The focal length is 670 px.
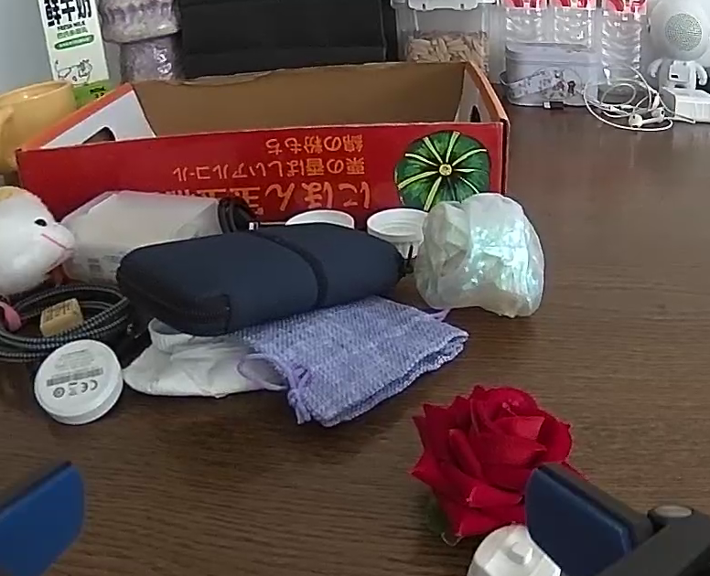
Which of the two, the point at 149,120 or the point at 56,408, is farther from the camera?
the point at 149,120

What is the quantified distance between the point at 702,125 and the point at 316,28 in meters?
0.448

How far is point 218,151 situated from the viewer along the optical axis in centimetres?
41.0

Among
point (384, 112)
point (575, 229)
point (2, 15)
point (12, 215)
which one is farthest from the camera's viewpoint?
point (2, 15)

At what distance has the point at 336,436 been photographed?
0.866ft

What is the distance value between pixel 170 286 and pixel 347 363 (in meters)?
0.078

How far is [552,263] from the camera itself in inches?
15.06

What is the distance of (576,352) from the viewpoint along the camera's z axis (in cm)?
30.4

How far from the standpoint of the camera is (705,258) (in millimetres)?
382

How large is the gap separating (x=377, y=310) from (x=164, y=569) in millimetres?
163

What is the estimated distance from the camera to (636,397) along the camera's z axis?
0.895ft

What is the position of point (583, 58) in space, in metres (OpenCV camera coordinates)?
(0.256, -0.255, 0.700)

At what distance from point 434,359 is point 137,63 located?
2.273 feet

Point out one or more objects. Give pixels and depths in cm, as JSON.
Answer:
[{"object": "crumpled plastic bag", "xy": [478, 254], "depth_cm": 30.5}, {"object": "red rose", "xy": [493, 453], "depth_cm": 20.6}, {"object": "white round disc", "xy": [80, 381], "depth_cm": 27.8}, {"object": "navy pouch", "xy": [261, 270], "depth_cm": 28.7}, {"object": "red cardboard box", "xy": [268, 173], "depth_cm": 41.7}, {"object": "purple cloth bag", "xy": [352, 346], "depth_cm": 28.8}]

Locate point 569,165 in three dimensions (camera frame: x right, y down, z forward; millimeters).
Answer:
(177, -101, 537)

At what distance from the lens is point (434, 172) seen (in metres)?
0.410

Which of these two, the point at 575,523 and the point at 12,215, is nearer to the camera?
the point at 575,523

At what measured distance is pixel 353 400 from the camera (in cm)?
26.1
